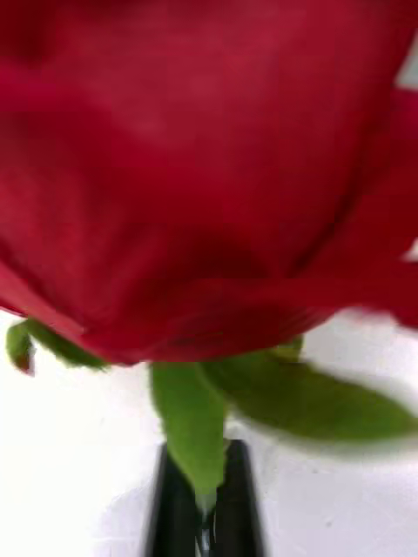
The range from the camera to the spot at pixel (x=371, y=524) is 0.11 meters.
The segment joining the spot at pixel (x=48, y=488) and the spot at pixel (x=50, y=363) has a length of 0.04 meters.
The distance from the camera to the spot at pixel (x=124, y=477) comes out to 0.10 meters.
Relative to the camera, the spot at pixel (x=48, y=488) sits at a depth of 0.10 meters.
